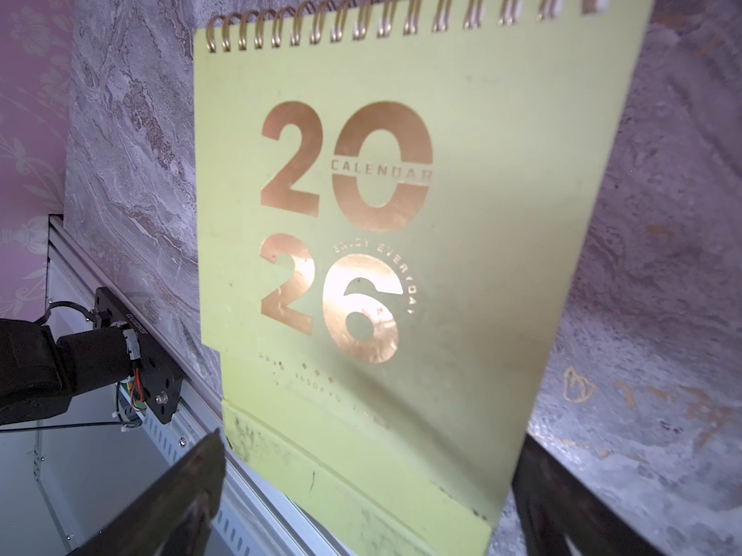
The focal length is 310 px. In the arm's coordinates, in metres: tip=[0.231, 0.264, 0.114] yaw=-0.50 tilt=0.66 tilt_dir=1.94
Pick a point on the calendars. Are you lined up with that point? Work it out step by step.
Calendars: at (397, 216)
Spot straight below the gripper: (388, 423)
Error right in the picture ≈ 0.006 m
Error up in the picture ≈ 0.066 m
Picture right, in the arm's axes = (cos(yaw), sin(yaw)) = (cos(-0.50), sin(-0.50)) = (0.878, -0.479)
Picture up, in the arm's axes = (-sin(yaw), cos(yaw)) = (0.479, 0.878)
Move = error right × picture right + error up × picture up = 0.006 × (0.878, -0.479) + 0.066 × (0.479, 0.878) = (0.037, 0.055) m
Target = tip + move = (0.231, 0.264) + (0.037, 0.055) = (0.268, 0.319) m
Distance to move = √(0.037² + 0.055²) = 0.066 m
Lined up (within 0.02 m)? 0.066 ≥ 0.02, so no
